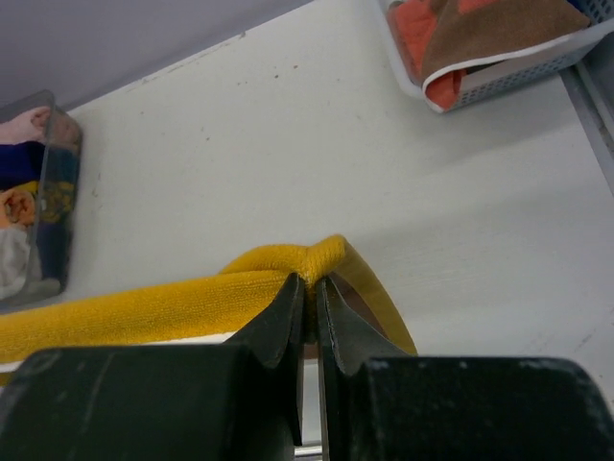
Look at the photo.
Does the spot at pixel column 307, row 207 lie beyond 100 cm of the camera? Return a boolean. false
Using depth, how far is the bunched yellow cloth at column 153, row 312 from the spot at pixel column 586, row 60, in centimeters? That's roughly 57.7 cm.
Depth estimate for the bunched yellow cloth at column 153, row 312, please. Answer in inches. 6.9 in or so.
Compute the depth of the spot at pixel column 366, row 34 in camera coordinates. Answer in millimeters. That's 603 mm.
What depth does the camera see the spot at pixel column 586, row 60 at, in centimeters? Maybe 47.4 cm.
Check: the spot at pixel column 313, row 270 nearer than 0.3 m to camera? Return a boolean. true
